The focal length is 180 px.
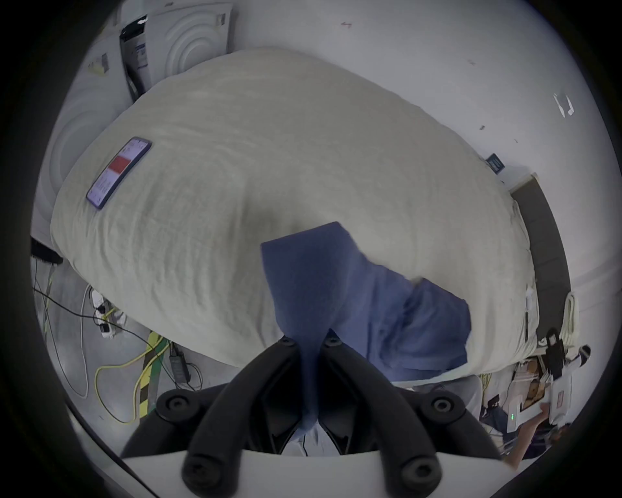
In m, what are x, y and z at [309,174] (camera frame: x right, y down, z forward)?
(-0.003, -0.126, 0.293)

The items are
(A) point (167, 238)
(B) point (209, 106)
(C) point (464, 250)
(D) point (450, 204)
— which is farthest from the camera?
(D) point (450, 204)

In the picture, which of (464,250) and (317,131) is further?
(464,250)

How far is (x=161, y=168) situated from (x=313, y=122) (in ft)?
1.048

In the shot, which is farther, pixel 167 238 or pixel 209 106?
pixel 209 106

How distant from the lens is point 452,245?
1.142ft

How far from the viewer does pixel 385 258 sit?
0.927 feet

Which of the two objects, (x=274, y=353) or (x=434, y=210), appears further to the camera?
(x=434, y=210)

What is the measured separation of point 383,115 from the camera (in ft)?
1.516

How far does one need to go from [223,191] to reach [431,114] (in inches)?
47.42

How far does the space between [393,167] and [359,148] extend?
0.088 meters

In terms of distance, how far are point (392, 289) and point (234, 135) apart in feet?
1.258

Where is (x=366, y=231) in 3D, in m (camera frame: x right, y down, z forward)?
(0.089, -0.030, 0.288)

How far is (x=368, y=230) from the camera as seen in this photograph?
290 mm

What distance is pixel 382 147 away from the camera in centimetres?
38.1

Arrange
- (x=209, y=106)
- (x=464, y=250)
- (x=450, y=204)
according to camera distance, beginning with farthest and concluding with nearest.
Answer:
(x=450, y=204)
(x=464, y=250)
(x=209, y=106)

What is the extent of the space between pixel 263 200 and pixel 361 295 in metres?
0.196

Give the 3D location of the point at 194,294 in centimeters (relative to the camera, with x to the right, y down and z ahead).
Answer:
(-14.7, 5.6, 19.6)

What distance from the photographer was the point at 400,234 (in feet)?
1.008

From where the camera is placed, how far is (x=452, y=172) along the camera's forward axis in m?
0.476

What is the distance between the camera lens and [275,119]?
1.046 ft

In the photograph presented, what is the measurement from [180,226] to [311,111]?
378 mm

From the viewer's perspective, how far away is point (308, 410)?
0.250 feet
